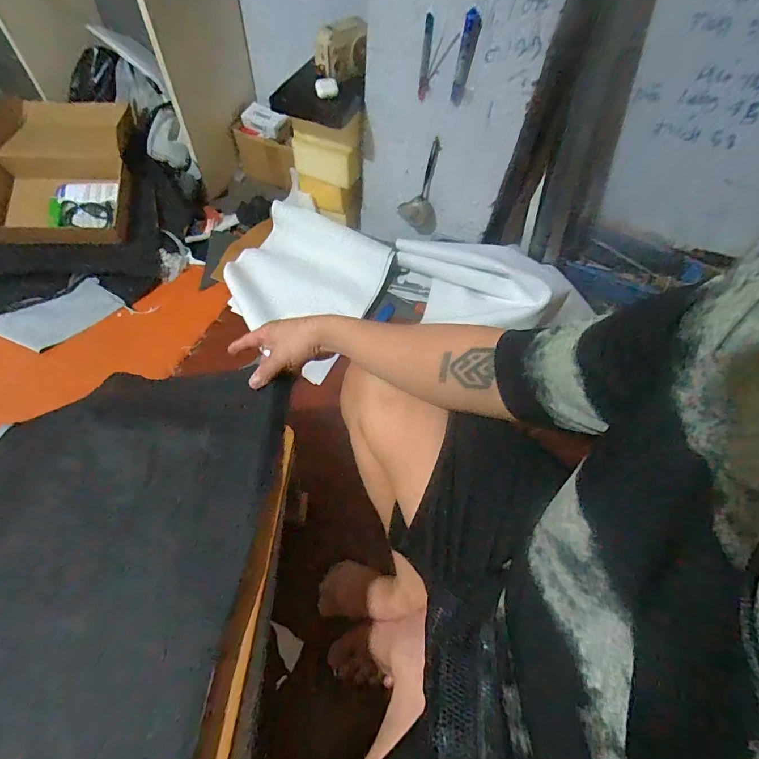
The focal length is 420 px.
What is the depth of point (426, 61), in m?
0.73
